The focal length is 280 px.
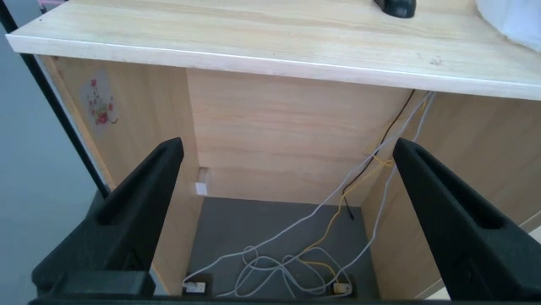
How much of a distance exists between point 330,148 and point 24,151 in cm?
131.1

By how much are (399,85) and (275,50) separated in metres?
0.142

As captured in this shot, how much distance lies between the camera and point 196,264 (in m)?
1.113

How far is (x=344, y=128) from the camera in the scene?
3.303 ft

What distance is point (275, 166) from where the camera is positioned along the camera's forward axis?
3.770ft

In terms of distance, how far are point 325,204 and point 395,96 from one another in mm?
603

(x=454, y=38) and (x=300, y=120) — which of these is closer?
(x=454, y=38)

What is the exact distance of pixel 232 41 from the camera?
319 mm

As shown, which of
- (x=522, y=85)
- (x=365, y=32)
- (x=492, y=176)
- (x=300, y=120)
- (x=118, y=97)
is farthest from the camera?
(x=300, y=120)

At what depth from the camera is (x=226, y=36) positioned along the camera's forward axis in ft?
1.071

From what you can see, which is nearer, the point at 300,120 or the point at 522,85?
the point at 522,85

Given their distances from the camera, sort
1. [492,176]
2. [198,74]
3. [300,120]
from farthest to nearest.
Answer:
[300,120]
[198,74]
[492,176]

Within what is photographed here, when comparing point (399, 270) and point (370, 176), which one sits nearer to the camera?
point (399, 270)

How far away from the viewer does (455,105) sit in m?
0.770

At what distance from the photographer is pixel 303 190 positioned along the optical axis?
4.133ft

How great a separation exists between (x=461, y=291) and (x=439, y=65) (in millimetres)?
312

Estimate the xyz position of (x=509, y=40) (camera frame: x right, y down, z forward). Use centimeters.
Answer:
(34.1, -17.1, 41.0)

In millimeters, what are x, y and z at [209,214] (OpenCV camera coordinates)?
(-274, 245, 1250)

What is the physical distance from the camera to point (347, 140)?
1047mm

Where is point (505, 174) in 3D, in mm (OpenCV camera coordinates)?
(502, 34, 612)

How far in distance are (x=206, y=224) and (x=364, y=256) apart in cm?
68.1

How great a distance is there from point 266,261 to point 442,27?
980mm

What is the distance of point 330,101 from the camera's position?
3.044 ft
